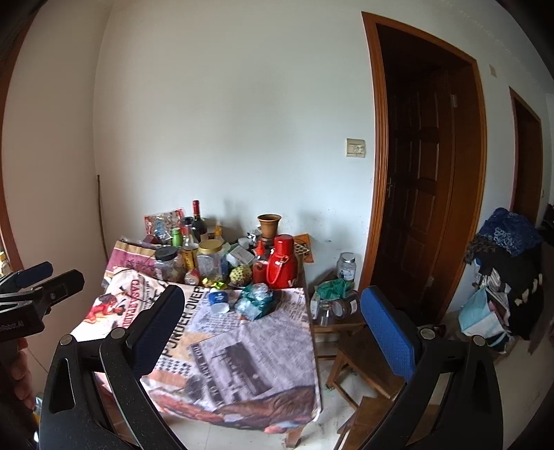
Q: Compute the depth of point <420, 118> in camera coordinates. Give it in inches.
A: 46.2 in
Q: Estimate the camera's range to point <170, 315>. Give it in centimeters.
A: 8.9 cm
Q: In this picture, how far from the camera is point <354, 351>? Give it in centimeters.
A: 70.3 cm
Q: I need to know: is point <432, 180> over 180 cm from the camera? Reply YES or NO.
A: NO
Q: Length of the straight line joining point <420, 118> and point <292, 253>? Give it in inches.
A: 59.8 in
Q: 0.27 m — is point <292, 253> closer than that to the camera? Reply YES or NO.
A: NO
